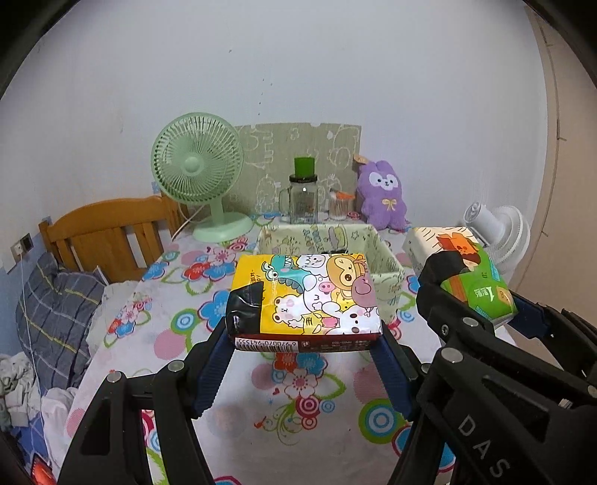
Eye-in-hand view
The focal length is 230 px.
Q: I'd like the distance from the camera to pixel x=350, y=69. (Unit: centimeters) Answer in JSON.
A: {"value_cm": 48.3}
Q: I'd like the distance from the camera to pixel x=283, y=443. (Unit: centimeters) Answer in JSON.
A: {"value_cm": 18.0}
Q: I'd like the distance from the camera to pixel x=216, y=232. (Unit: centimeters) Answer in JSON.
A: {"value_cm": 55.2}
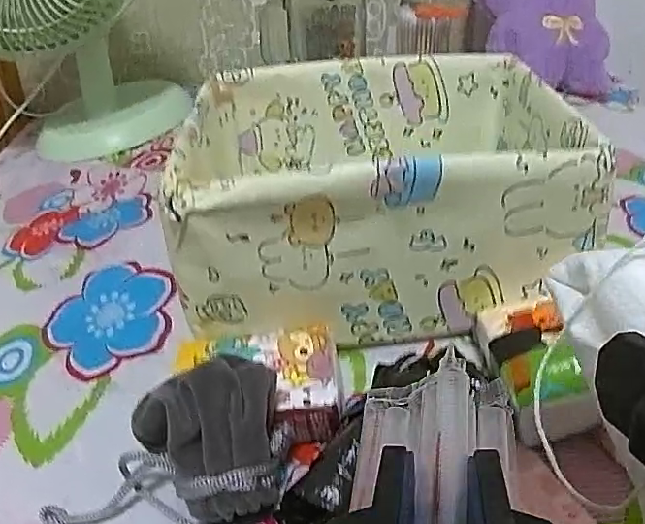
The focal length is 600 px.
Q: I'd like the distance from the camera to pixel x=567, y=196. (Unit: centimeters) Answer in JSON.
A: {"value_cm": 23.7}
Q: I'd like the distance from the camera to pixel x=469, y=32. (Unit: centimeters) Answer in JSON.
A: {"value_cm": 66.1}
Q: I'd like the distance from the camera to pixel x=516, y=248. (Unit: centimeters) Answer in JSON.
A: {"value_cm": 25.3}
